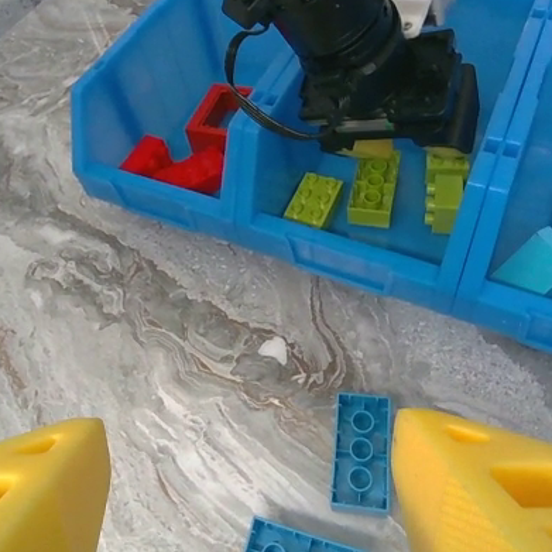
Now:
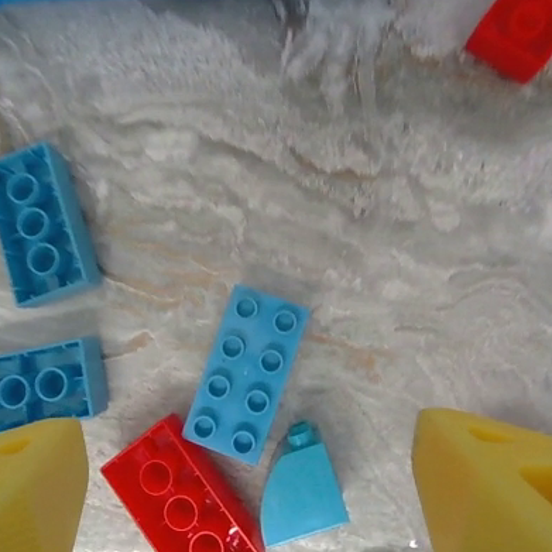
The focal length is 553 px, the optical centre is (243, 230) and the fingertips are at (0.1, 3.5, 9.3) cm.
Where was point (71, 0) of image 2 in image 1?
[426, 307]
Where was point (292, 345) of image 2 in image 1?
out of view
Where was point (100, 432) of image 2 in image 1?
out of view
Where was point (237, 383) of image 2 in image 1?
out of view
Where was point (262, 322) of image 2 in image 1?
out of view
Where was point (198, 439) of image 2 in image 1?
out of view
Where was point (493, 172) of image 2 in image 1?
out of view
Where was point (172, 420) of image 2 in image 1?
out of view
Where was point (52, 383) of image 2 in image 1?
out of view
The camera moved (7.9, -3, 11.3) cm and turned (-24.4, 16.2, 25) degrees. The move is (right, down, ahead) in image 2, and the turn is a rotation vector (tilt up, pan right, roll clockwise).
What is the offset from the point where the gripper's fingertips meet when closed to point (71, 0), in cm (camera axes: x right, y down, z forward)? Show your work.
Match in image 1: (426, 307)
Lens distortion: small
With the camera's turn undone = (426, 307) rotated by (24.4, -16.2, -25) degrees = (234, 22)
Disparity in x = 234 - 71 = 163 px
Pixels from centre = 234 - 243 = -9 px
Depth = (focal length * move right - pixels from centre * move ahead) / disparity = (553 * 7.9 - (-9) * 11.3) / 163 = (4368.7 - (-101.7)) / 163 = 4470.4 / 163 = 27.4 cm
Right of the camera = (x - centre x) * depth / focal length = (71 - 243) * 27.4 / 553 = -8.5 cm
Down from the camera = (y - centre y) * depth / focal length = (0 - 230) * 27.4 / 553 = -11.4 cm
From the fingertips = (right, down, depth) - fingertips = (-8.5, -11.4, 27.4) - (0.1, 3.5, 9.3) = (-8.6, -14.9, 18.1) cm
Between the fingers? no
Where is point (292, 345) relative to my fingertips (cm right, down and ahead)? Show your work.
Match in image 1: out of view, so can't triangulate
Depth ≈ 21.4 cm
Right of the camera = (x - centre x) * depth / focal length = (292 - 243) * 21.4 / 553 = 1.9 cm
Down from the camera = (y - centre y) * depth / focal length = (345 - 230) * 21.4 / 553 = 4.5 cm
From the fingertips = (right, down, depth) - fingertips = (1.9, 4.5, 21.4) - (0.1, 3.5, 9.3) = (1.8, 1.0, 12.1) cm
Between the fingers? no
